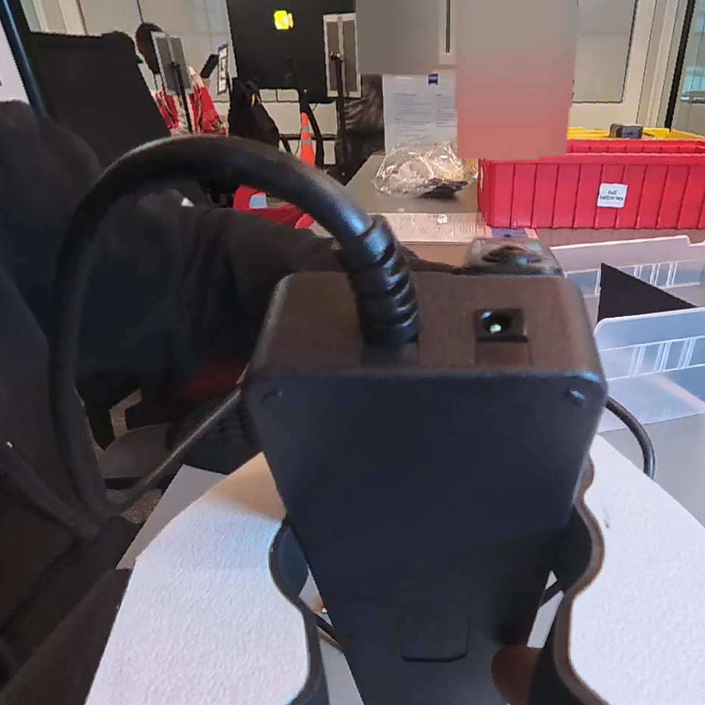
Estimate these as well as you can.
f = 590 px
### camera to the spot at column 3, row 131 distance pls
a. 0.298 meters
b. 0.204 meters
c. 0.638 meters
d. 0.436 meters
d. 0.436 meters

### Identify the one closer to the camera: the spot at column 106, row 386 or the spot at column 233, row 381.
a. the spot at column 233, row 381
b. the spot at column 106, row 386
a. the spot at column 233, row 381

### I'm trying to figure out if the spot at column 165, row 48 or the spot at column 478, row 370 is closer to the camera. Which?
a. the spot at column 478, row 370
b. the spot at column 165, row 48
a. the spot at column 478, row 370

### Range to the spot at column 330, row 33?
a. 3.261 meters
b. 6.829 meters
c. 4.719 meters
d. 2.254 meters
a. 3.261 meters

